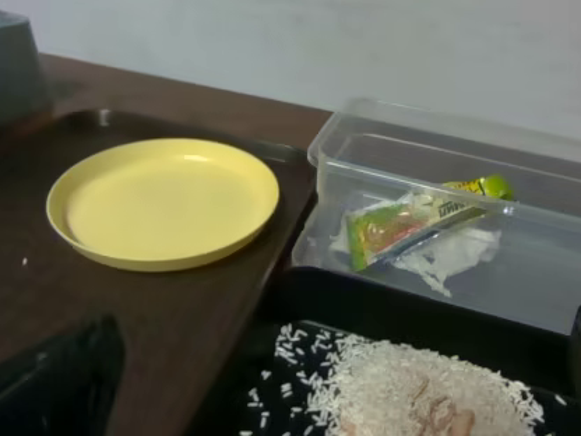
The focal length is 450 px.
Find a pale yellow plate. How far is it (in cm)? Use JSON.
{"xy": [162, 204], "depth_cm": 39.5}
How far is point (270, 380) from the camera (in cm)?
26.1
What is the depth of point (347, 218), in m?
0.369
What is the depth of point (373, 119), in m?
0.373
